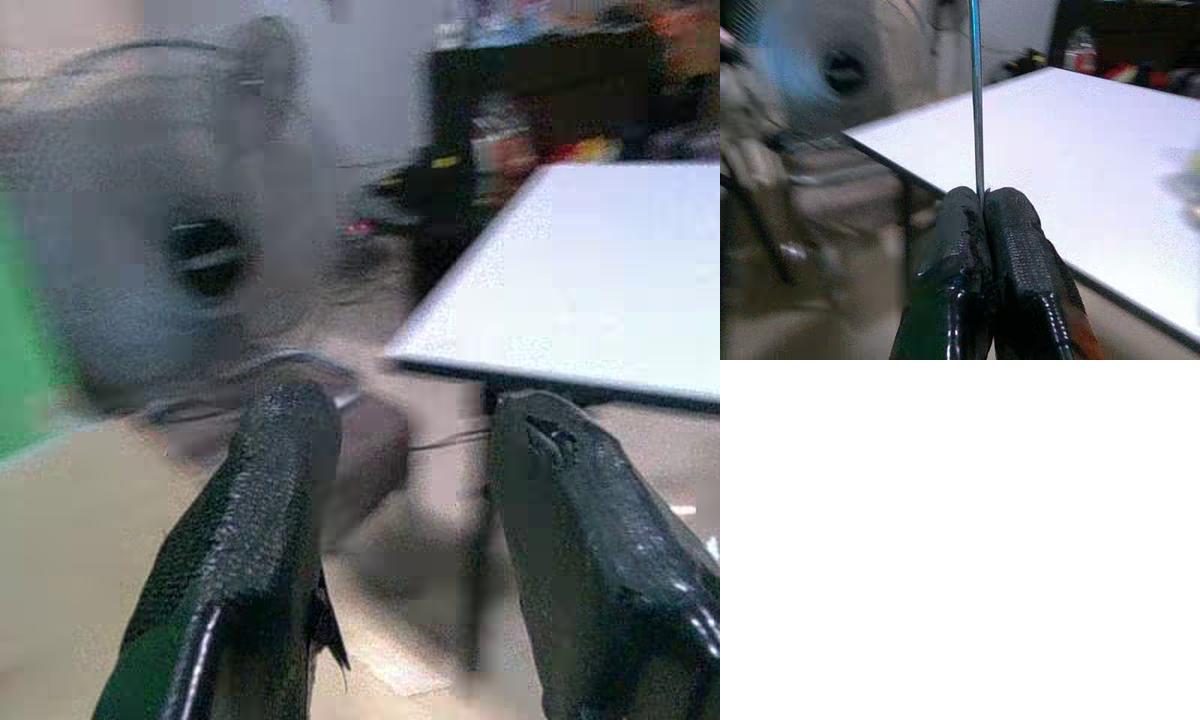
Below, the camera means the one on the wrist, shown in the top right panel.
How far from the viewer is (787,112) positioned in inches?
30.98

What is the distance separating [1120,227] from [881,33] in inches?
27.10

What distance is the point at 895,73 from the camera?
31.43 inches

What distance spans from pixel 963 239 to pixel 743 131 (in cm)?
89.6

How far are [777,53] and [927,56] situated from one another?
13.97 inches

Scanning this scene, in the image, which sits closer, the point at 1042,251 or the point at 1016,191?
the point at 1042,251

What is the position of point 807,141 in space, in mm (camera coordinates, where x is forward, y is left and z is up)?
(852, 428, 106)

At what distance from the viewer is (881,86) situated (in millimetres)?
796

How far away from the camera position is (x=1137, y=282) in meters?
0.257

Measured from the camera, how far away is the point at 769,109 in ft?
2.523

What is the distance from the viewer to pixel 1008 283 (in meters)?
0.060

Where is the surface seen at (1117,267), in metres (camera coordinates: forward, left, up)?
(0.270, -0.140, -0.079)

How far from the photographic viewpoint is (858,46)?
0.730m

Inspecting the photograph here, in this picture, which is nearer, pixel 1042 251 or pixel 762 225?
pixel 1042 251

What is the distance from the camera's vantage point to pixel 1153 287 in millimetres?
253

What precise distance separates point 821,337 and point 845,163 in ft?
1.672

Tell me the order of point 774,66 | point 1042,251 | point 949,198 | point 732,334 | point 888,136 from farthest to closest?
point 732,334 → point 774,66 → point 888,136 → point 949,198 → point 1042,251

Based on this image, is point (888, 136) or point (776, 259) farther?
point (776, 259)

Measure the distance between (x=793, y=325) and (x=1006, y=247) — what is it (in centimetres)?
107.5

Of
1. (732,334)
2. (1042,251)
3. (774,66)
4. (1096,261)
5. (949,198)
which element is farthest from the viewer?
(732,334)

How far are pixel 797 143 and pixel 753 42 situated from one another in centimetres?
27.5

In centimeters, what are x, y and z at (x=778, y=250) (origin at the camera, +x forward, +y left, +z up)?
(88.2, 52.6, -20.6)

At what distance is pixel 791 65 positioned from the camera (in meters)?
0.706
